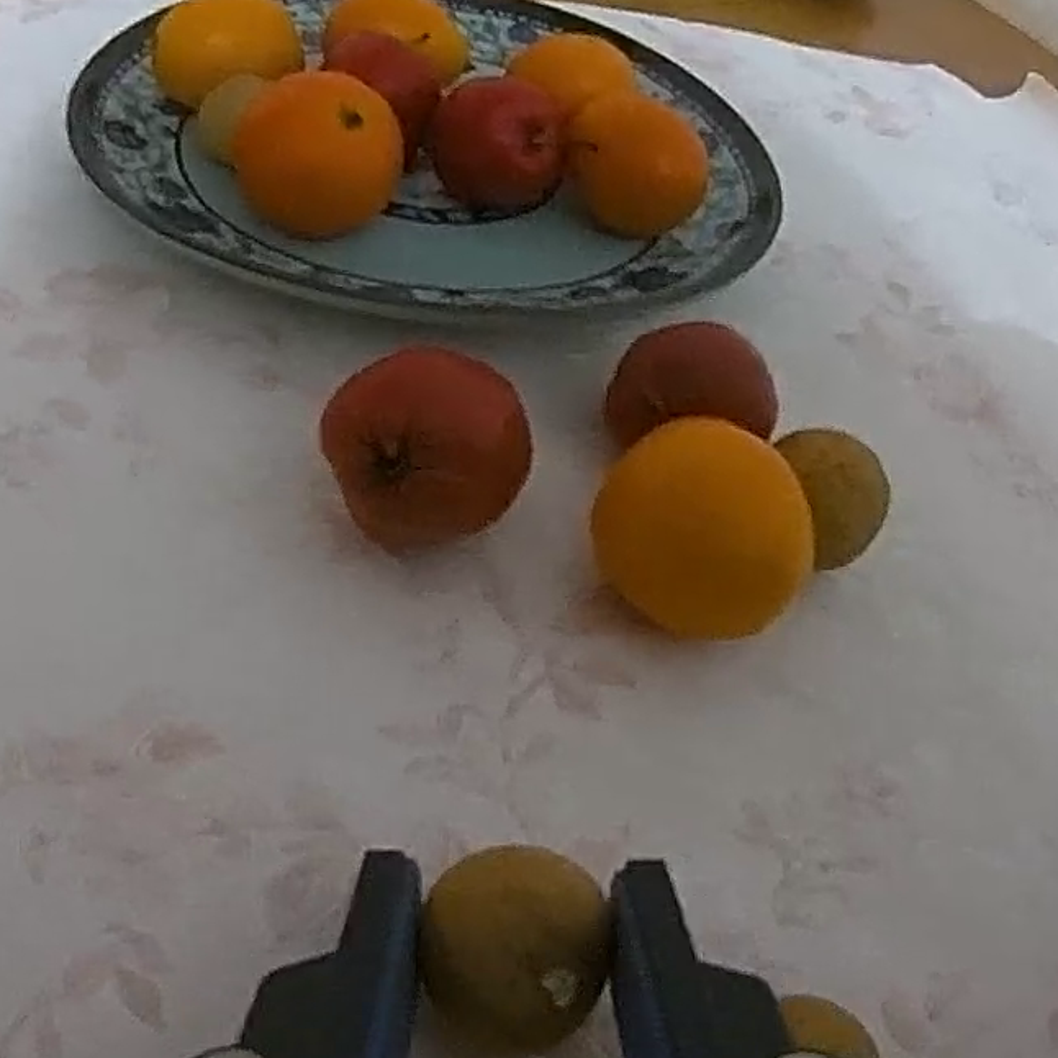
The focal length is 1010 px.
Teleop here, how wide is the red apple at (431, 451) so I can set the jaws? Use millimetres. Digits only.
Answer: 30
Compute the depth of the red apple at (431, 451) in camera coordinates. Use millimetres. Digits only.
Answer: 144
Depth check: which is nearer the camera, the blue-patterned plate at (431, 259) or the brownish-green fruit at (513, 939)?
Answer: brownish-green fruit
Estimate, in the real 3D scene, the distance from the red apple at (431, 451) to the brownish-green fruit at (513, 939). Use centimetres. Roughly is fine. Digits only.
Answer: 7
